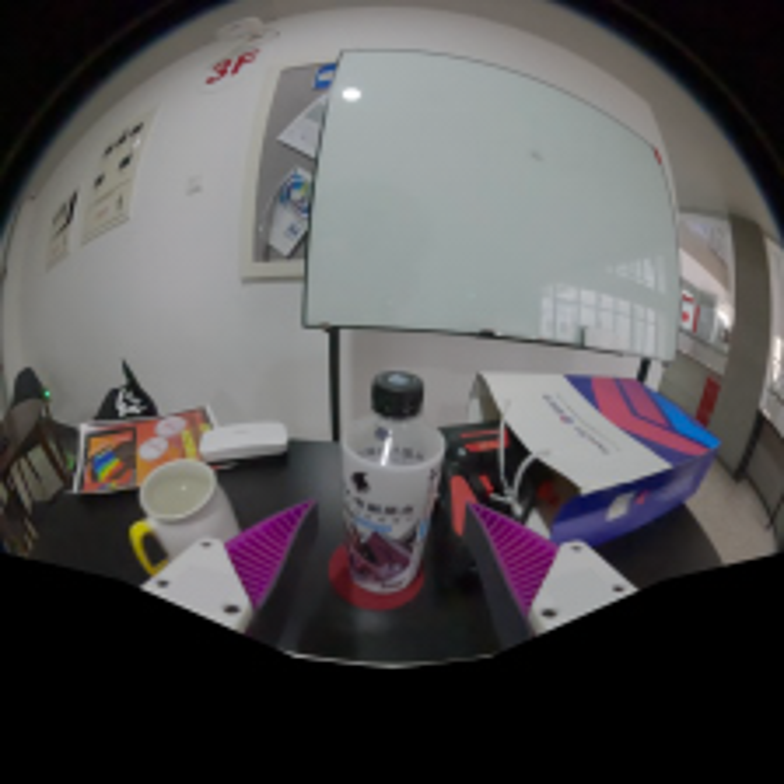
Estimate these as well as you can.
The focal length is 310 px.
Does a 100 mm opening suffice to grasp the bottle across its width? Reply YES or NO. Answer: YES
